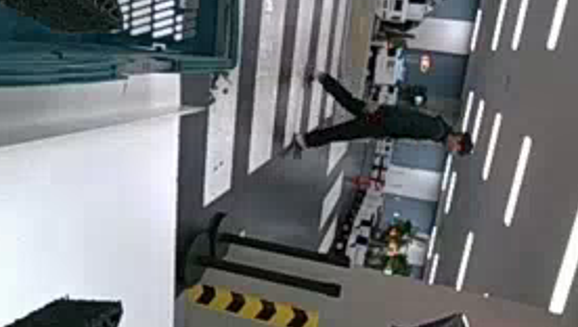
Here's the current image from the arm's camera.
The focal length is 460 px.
How far from the camera would you say the spot at (302,17) is (m)? 4.07
Give me the range from the camera to the spot at (241,267). Measure in m. 2.61
Of the spot at (522,158) and the crate at (91,68), which lies nearer to the camera? crate at (91,68)
Range to the spot at (285,139) (m)? 4.28
Depth of the spot at (258,103) from the viewer (m)? 3.36
Find the depth of the spot at (428,162). Measure in m. 13.89
Find the distance between the spot at (537,105) and the camera. Measure in m. 5.97
